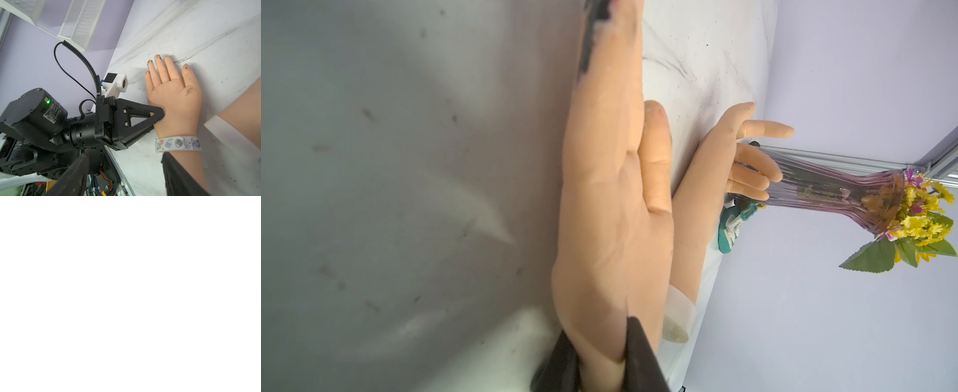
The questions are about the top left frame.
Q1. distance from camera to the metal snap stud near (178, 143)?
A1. About 14.5 centimetres.

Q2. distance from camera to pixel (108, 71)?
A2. About 52.5 centimetres.

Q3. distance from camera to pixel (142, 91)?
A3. About 29.7 centimetres.

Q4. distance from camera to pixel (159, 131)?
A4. About 17.0 centimetres.

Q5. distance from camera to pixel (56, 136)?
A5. About 17.3 centimetres.

